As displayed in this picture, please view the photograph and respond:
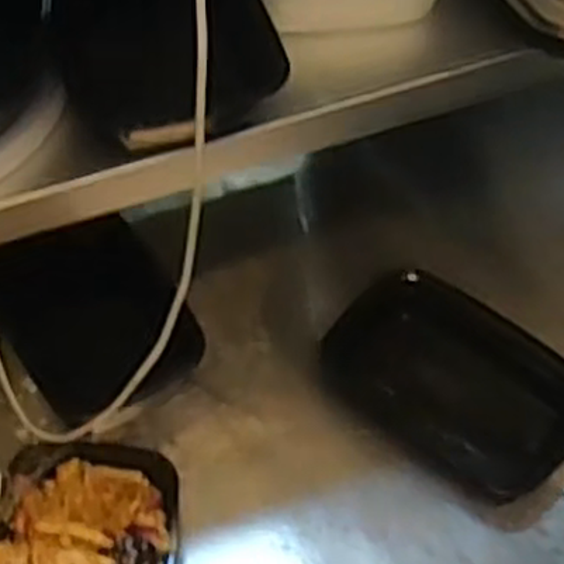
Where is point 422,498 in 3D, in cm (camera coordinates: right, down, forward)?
(11.5, 17.9, 84.7)

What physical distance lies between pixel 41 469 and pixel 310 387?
254 millimetres

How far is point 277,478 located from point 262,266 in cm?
21.2

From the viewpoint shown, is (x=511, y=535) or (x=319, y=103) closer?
(x=319, y=103)

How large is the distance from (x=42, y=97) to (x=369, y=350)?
1.306 feet

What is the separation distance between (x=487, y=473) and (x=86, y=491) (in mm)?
329

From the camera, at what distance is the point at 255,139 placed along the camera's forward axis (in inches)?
26.80

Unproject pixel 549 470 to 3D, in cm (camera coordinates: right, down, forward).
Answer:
(21.7, 15.4, 84.7)

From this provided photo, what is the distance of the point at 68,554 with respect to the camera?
0.745 metres

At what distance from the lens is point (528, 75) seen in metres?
0.780

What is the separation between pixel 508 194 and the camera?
1160 mm

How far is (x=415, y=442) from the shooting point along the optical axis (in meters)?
0.875

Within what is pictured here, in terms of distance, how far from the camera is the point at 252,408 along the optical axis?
887mm

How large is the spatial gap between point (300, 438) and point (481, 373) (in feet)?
0.557

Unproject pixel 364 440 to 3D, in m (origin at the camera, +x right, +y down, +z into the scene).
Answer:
(0.070, 0.137, 0.875)

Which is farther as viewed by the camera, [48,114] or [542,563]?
[542,563]

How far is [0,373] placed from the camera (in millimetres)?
865

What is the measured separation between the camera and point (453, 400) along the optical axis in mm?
892

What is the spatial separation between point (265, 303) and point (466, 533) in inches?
10.82

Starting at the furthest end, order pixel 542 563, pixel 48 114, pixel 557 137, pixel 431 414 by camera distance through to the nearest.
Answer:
pixel 557 137 > pixel 431 414 > pixel 542 563 > pixel 48 114

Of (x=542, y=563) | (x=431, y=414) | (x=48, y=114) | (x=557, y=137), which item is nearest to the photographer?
(x=48, y=114)

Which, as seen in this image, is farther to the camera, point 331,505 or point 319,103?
point 331,505

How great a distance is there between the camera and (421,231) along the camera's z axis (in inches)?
40.84
